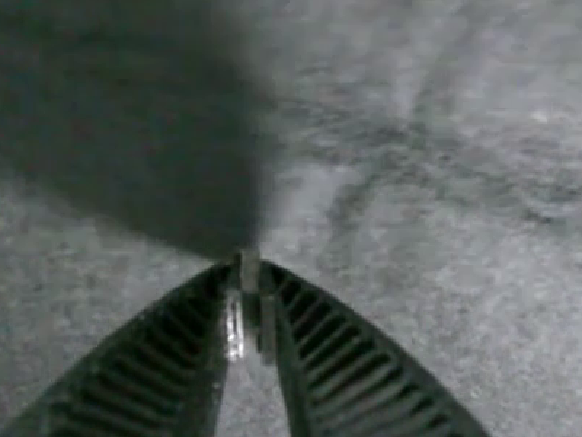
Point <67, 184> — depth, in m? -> approximately 0.121 m
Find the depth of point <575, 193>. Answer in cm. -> approximately 11.7 cm
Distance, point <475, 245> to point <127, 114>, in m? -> approximately 0.068 m
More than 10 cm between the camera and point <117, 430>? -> nope
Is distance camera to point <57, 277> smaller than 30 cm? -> yep
